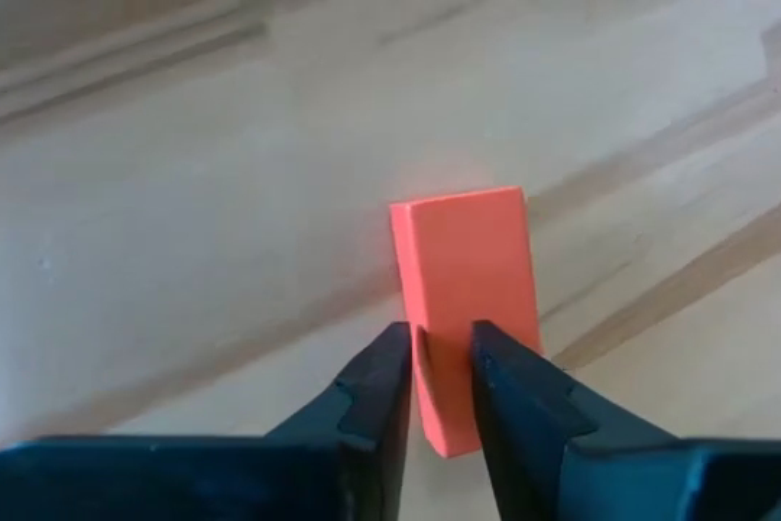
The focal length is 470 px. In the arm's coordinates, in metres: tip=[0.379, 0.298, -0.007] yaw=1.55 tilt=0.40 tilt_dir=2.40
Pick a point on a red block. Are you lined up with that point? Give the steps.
Red block: at (466, 290)
Where the gripper would land: (446, 346)
Offset right in the image ≈ 0.001 m
Offset up in the image ≈ 0.014 m
Image right, in the arm's axes = (cos(yaw), sin(yaw)) = (cos(1.55), sin(1.55)) = (0.021, 1.000)
Image up, in the arm's axes = (-sin(yaw), cos(yaw)) = (-1.000, 0.021)
Move = offset right · image right + offset up · image up = 0.001 · (0.021, 1.000) + 0.014 · (-1.000, 0.021) = (-0.014, 0.001) m
New position = tip + move = (0.379, 0.298) + (-0.014, 0.001) = (0.365, 0.299) m
Length of the move = √((-0.014)² + 0.001²) = 0.014 m
Lined up (within 0.02 m)? 0.014 < 0.02, so yes
